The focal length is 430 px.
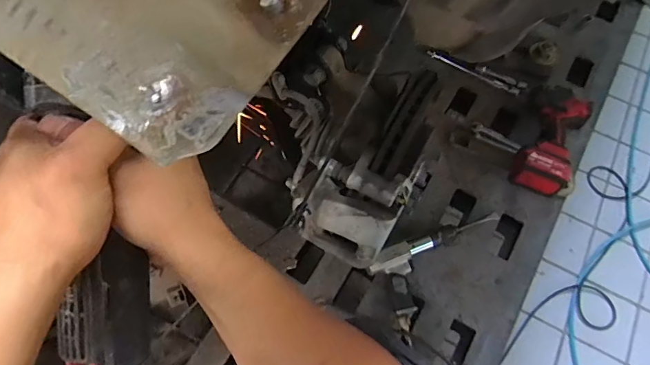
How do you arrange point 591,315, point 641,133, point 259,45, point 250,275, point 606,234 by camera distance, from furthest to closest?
point 641,133
point 606,234
point 591,315
point 250,275
point 259,45

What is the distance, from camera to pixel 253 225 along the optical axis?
998 mm

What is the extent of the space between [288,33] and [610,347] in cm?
186.6

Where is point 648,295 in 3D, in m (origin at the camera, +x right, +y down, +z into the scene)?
(1.284, 0.449, 1.636)

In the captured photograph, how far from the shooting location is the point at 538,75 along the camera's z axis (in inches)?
47.57

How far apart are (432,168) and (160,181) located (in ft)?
2.96

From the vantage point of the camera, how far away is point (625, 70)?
2.28 meters

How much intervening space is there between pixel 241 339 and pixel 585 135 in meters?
1.21

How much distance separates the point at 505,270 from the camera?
3.245 ft

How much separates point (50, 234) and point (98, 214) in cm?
2.5

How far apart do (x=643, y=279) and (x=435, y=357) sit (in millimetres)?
1294

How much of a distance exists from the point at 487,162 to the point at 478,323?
0.40 metres

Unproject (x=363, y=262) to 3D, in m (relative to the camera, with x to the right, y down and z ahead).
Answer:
(0.055, 0.112, 0.596)

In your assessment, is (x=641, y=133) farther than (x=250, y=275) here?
Yes

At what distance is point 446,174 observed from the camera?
3.535 feet

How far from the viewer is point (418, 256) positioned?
0.98 m

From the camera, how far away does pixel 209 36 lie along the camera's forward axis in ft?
0.36

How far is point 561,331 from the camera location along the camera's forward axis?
4.995 ft

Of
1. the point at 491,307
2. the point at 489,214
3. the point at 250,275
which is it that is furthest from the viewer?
the point at 489,214

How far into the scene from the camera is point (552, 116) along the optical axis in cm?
113.2

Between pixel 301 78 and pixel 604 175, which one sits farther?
pixel 604 175

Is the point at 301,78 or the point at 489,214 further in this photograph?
the point at 489,214

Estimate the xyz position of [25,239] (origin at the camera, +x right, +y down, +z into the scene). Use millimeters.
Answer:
(-161, 31, 239)
